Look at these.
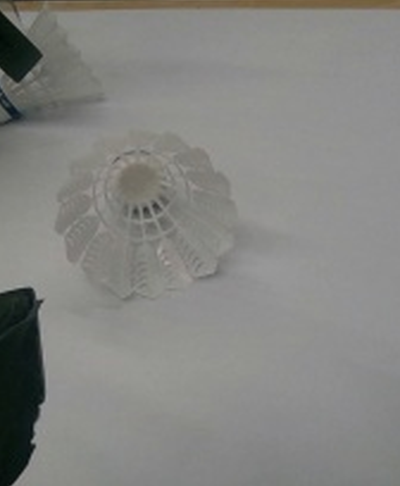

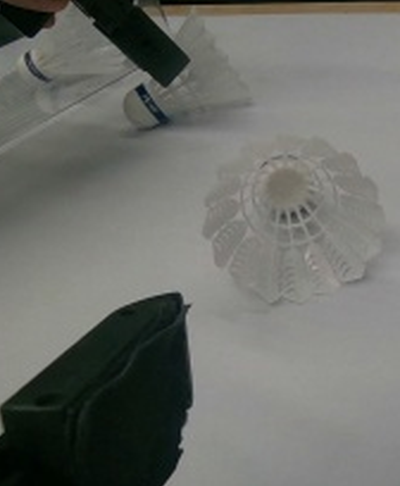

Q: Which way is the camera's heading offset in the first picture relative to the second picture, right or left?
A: Right.
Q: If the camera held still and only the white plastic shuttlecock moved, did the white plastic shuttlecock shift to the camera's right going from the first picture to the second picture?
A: Yes.
